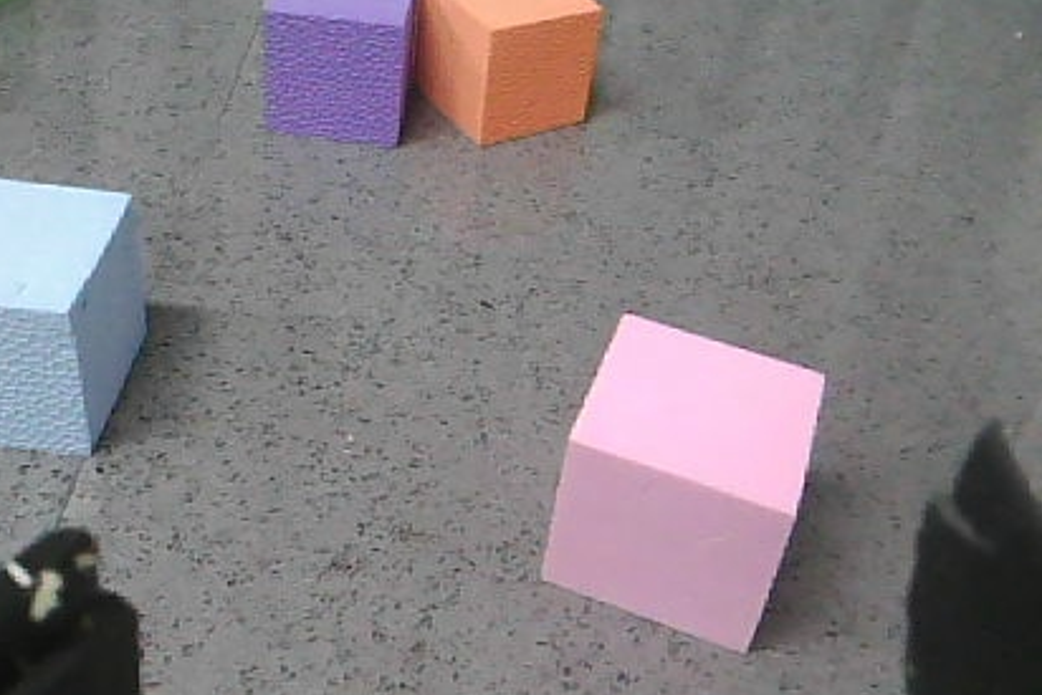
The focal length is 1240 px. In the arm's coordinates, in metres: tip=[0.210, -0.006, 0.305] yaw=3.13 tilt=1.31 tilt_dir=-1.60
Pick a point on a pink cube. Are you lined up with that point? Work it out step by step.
Pink cube: pixel (689, 443)
Spot straight below the gripper: below the picture
Gap right in the picture ≈ 0.058 m
Gap up in the picture ≈ 0.169 m
Picture right, in the arm's axes = (cos(yaw), sin(yaw)) = (cos(3.13), sin(3.13)) = (-1.000, 0.012)
Picture up, in the arm's axes = (-sin(yaw), cos(yaw)) = (-0.012, -1.000)
Move = gap right × picture right + gap up × picture up = 0.058 × (-1.000, 0.012) + 0.169 × (-0.012, -1.000) = (-0.060, -0.168) m
New position = tip + move = (0.210, -0.006) + (-0.060, -0.168) = (0.150, -0.174) m
Distance to move = √((-0.060)² + (-0.168)²) = 0.178 m
Lined up (within 0.02 m)? 0.178 ≥ 0.02, so no
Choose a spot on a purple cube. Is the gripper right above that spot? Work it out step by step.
Purple cube: pixel (340, 13)
Spot straight below the gripper: below the picture
Gap right in the picture ≈ -0.059 m
Gap up in the picture ≈ 0.409 m
Picture right, in the arm's axes = (cos(yaw), sin(yaw)) = (cos(3.13), sin(3.13)) = (-1.000, 0.012)
Picture up, in the arm's axes = (-sin(yaw), cos(yaw)) = (-0.012, -1.000)
Move = gap right × picture right + gap up × picture up = -0.059 × (-1.000, 0.012) + 0.409 × (-0.012, -1.000) = (0.054, -0.410) m
New position = tip + move = (0.210, -0.006) + (0.054, -0.410) = (0.264, -0.416) m
Distance to move = √(0.054² + (-0.410)²) = 0.414 m
Lined up (within 0.02 m)? 0.414 ≥ 0.02, so no
